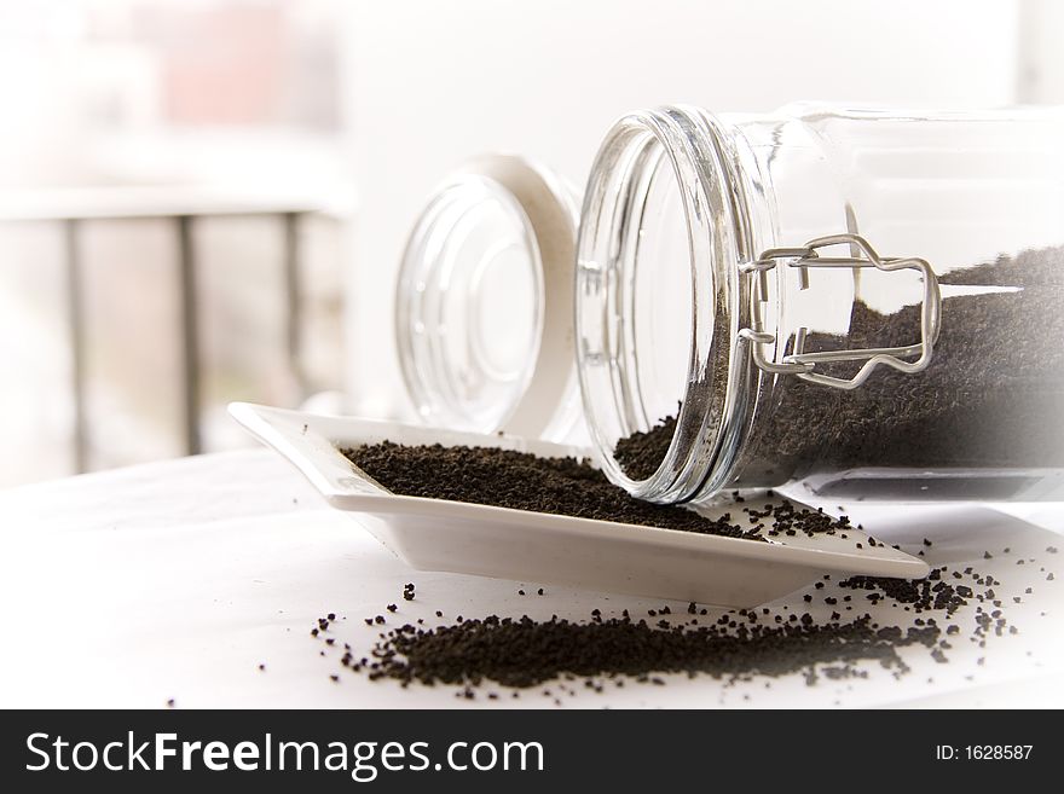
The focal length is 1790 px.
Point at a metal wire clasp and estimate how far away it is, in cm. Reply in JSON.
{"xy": [867, 355], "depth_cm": 44.0}
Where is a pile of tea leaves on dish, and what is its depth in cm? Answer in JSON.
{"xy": [555, 488], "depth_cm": 48.5}
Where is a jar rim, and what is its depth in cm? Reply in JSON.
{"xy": [710, 299], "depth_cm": 47.6}
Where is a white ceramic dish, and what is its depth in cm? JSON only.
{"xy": [554, 533], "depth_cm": 42.0}
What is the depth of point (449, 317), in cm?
67.3
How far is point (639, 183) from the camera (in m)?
0.539
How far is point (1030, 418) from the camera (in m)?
0.469
